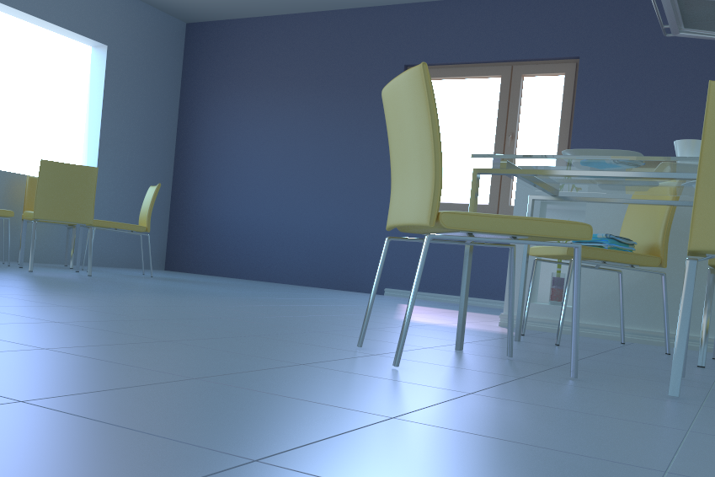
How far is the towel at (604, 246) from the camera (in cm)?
298.7
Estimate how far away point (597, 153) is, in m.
2.165
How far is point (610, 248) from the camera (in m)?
2.981
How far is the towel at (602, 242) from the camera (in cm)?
299.0
